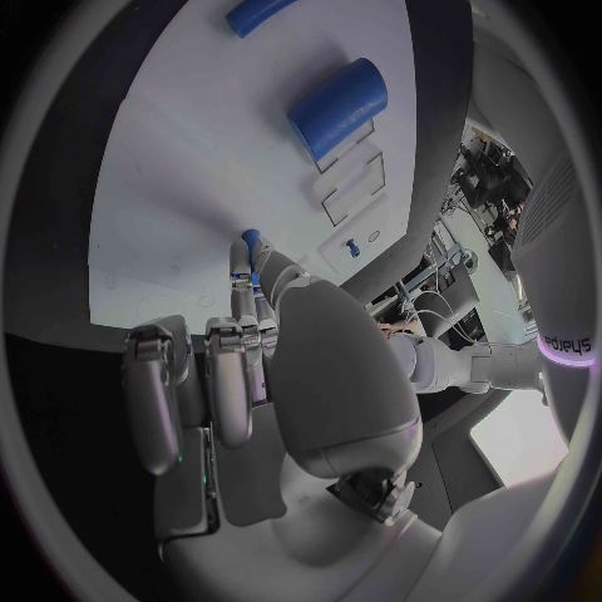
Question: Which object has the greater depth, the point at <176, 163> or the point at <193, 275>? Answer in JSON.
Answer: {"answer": "point at <193, 275>"}

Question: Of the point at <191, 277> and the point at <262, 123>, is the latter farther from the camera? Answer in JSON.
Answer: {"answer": false}

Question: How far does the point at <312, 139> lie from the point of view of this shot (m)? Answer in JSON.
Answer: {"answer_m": 0.08}

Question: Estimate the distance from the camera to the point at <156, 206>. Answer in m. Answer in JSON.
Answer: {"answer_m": 0.09}

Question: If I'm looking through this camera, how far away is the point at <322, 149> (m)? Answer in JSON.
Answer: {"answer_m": 0.09}

